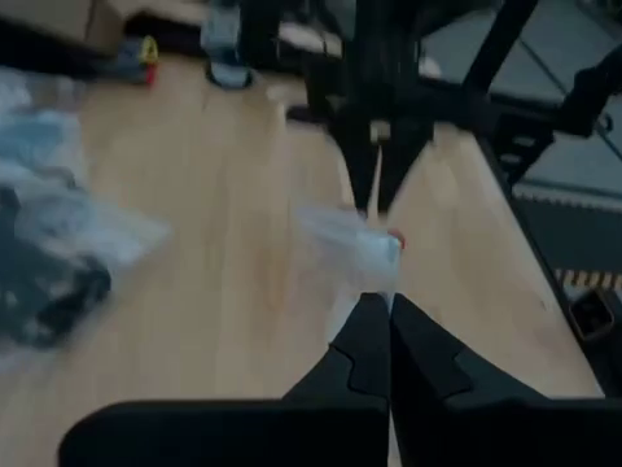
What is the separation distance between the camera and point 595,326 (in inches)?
16.13

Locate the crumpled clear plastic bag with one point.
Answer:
[353, 244]

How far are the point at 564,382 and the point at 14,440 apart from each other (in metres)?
0.451

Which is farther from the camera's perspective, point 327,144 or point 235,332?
point 327,144

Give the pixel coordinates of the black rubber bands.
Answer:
(9, 265)

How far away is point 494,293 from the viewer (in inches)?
17.67

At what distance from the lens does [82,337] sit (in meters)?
0.328

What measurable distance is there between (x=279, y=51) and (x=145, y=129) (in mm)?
254

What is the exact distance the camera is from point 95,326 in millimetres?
337

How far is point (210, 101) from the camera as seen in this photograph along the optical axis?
567 millimetres

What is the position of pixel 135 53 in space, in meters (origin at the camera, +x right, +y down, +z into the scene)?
(-0.222, -0.228, 0.553)

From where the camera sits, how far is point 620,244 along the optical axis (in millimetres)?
1768

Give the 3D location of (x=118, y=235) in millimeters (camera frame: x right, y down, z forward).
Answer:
(-168, 2, 383)

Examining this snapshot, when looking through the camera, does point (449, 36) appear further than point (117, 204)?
Yes

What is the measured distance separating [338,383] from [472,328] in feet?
1.281

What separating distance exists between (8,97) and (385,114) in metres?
0.418

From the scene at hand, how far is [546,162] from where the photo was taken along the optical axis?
2129mm

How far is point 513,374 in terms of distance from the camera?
0.385 m

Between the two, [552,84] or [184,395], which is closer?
[184,395]
